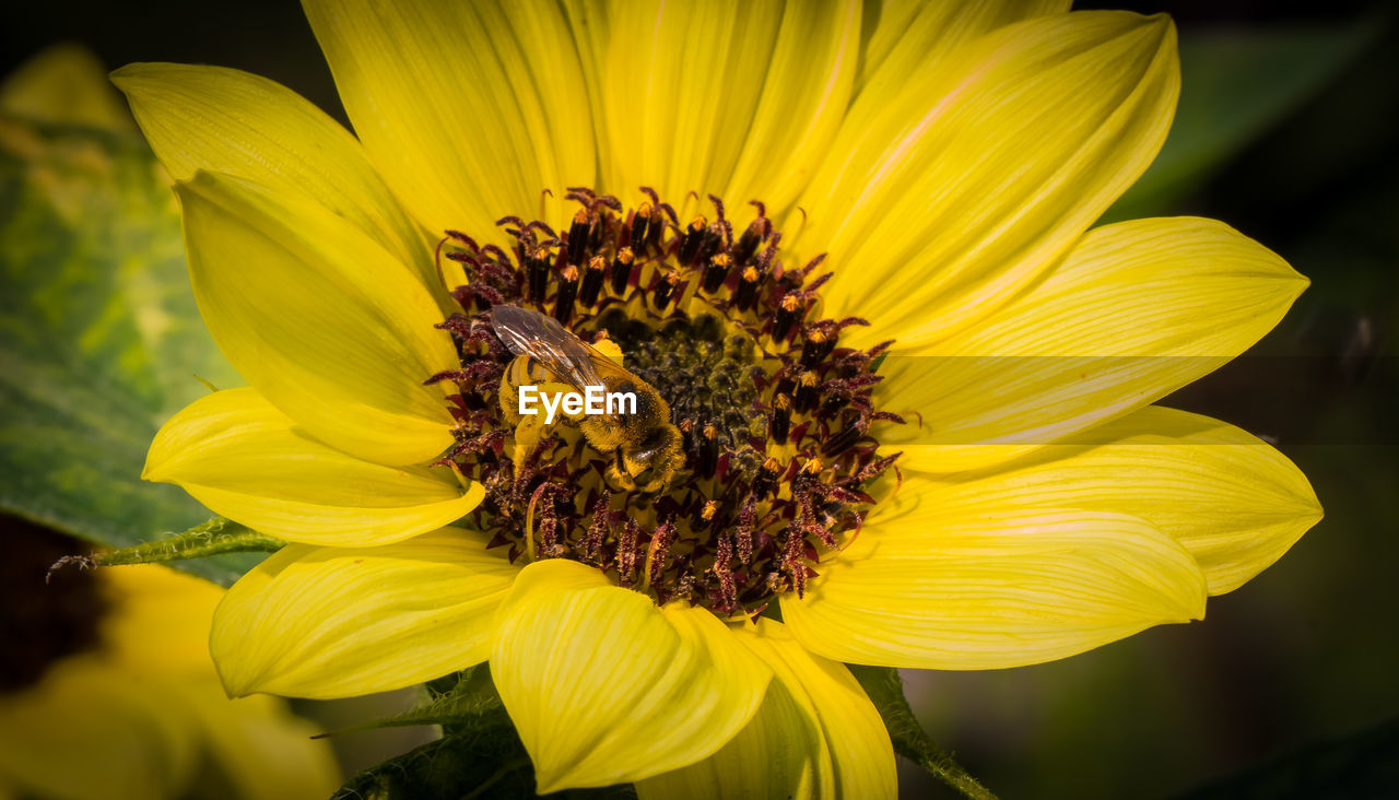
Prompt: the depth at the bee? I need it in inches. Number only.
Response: 4.0

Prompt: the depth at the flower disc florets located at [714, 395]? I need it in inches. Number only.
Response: 4.4

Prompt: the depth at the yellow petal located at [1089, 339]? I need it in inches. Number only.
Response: 4.0

